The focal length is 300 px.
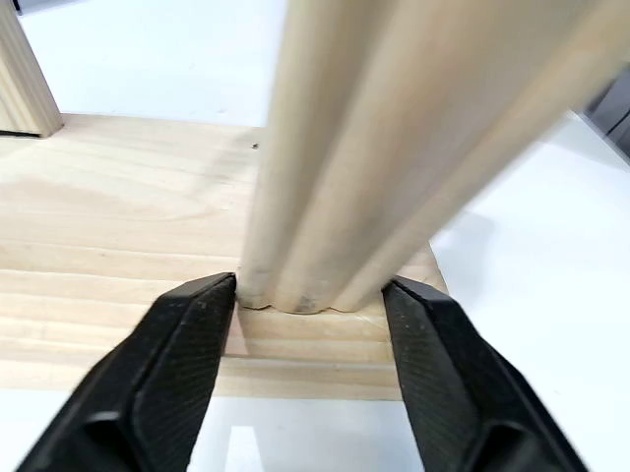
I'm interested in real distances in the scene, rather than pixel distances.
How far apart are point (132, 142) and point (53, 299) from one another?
3.70 inches

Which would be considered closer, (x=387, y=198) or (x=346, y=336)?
(x=387, y=198)

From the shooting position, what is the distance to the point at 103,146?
0.498ft

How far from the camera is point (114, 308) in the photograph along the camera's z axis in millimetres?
98

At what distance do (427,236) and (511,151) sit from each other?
0.075ft

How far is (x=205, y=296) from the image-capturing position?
75 millimetres

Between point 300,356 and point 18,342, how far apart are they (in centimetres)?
8.9

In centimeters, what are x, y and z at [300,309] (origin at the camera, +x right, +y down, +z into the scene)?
(-0.5, 1.7, 9.7)

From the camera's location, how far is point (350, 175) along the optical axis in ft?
0.18

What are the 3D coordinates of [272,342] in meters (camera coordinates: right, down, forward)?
(-0.014, 0.027, 0.096)

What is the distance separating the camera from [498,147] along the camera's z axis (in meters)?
0.05

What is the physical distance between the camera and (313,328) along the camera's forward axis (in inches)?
3.87

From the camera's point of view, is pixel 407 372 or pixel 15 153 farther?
pixel 15 153

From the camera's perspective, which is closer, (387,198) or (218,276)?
(387,198)

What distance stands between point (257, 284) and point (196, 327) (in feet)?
0.08

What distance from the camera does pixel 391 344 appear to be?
3.80 inches

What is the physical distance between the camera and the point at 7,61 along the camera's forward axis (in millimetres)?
126
